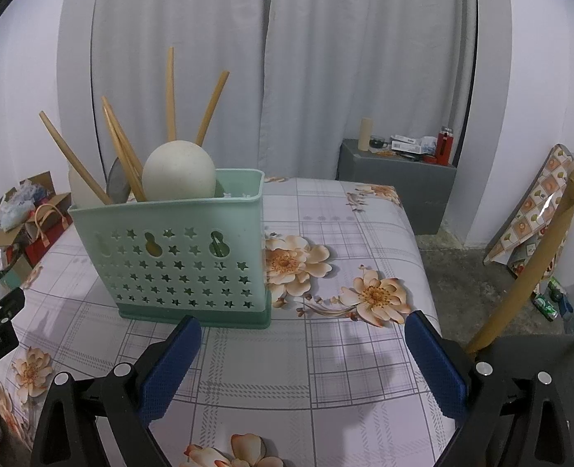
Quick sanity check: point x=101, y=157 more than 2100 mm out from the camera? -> no
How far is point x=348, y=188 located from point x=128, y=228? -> about 44.2 cm
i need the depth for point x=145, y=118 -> about 104.9 cm
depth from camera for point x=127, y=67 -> about 88.0 cm
